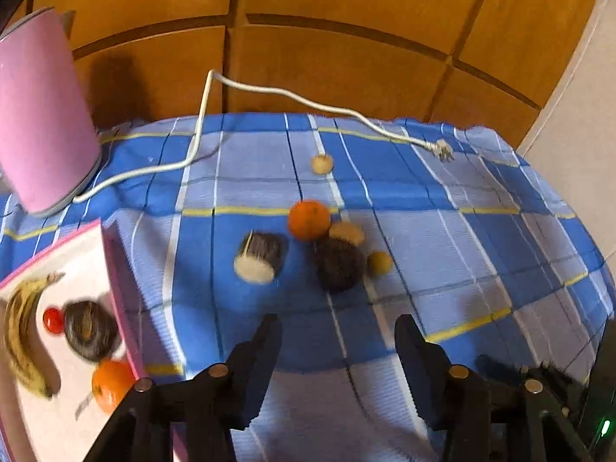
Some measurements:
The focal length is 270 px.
**Tell me if the bright orange at (309, 218) would slide into a 4.9 centimetres opening without touching the sides.
A. Yes
B. No**
A.

**What depth would a depth sensor at the camera report for the blue checked cloth?
A. 56.9 centimetres
B. 231.0 centimetres
C. 28.3 centimetres
D. 114.7 centimetres**
C.

**What distance is the dull yellow-brown round citrus fruit at (347, 231) from the camera at?
A. 23.5 centimetres
B. 41.4 centimetres**
A.

**Straight-line distance, the bright orange at (309, 218) to the dull yellow-brown round citrus fruit at (347, 231)?
A. 1.1 centimetres
B. 3.6 centimetres
C. 6.7 centimetres
D. 2.0 centimetres**
B.

